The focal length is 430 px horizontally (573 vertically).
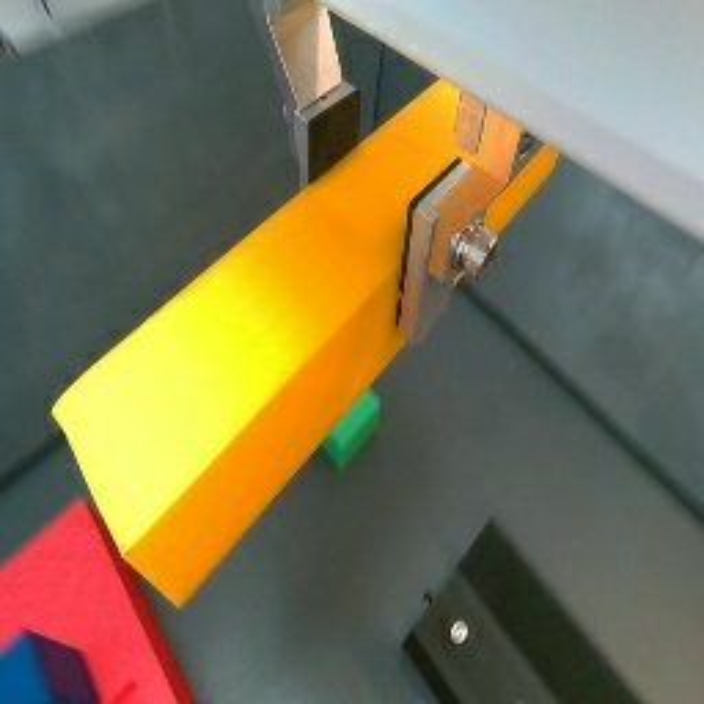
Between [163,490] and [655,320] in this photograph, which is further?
[655,320]

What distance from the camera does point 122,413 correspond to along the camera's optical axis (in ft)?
0.375

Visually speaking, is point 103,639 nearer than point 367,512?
Yes

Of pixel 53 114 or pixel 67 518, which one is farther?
pixel 53 114

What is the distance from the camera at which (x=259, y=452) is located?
0.123 metres

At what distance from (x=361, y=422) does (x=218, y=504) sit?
229 millimetres

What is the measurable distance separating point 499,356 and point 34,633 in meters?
0.375

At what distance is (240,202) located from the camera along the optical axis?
41.6cm

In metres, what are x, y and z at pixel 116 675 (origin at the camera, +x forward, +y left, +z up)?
(0.240, 0.128, -0.135)

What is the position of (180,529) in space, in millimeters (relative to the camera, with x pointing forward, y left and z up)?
(110, 42, -34)

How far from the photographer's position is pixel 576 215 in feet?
1.225

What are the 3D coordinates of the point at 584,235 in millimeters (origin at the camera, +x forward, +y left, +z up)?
(372, -210, 78)

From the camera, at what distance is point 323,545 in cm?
32.9

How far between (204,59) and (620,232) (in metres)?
0.373

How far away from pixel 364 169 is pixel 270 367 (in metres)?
0.070

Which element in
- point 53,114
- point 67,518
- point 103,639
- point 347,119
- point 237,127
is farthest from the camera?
point 237,127

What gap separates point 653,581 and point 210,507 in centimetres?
35.5

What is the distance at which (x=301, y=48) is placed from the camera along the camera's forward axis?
135 mm

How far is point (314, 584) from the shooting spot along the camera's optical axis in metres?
0.316

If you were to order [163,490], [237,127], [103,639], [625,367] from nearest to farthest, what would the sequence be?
1. [163,490]
2. [103,639]
3. [625,367]
4. [237,127]

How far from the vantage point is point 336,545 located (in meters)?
0.329

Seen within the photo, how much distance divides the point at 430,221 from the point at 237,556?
271mm

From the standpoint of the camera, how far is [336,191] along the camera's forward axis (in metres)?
0.151
